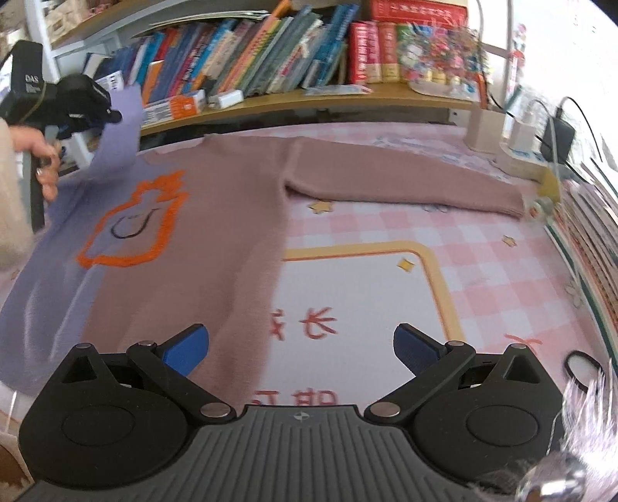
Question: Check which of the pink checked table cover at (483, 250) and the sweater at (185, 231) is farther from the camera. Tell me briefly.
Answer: It's the sweater.

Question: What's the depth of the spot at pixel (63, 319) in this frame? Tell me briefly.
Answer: Close to 210 millimetres.

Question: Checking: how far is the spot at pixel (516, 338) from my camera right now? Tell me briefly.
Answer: 167 millimetres or so.

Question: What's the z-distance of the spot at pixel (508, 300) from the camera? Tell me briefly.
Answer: About 191 millimetres from the camera.

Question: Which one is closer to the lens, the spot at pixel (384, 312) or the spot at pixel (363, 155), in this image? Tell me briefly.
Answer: The spot at pixel (384, 312), I think.

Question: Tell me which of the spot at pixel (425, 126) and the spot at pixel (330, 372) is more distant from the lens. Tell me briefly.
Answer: It would be the spot at pixel (425, 126).

